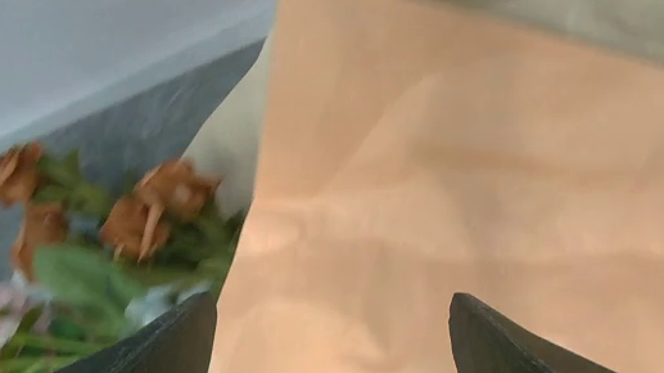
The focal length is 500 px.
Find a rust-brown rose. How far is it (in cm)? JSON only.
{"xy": [8, 179], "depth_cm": 34.1}
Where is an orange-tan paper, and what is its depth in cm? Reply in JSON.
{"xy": [450, 151], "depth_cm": 27.9}
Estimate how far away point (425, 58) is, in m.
0.272
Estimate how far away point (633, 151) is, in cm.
26.1
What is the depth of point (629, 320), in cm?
25.5
